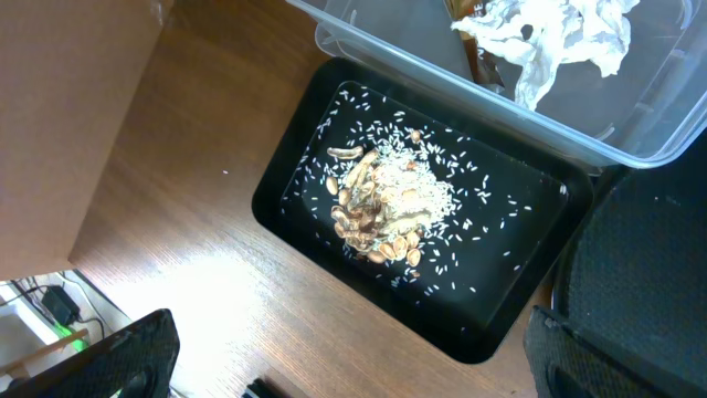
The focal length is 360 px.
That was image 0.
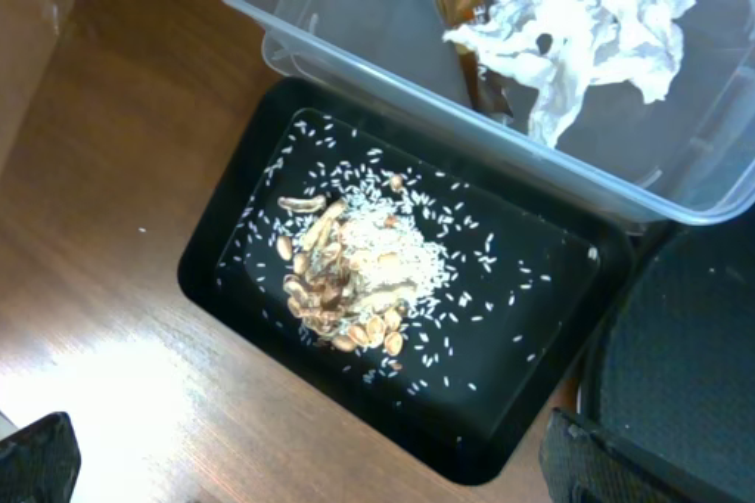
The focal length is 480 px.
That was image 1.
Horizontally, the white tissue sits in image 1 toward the right.
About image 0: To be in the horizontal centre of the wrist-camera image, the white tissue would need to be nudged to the left.
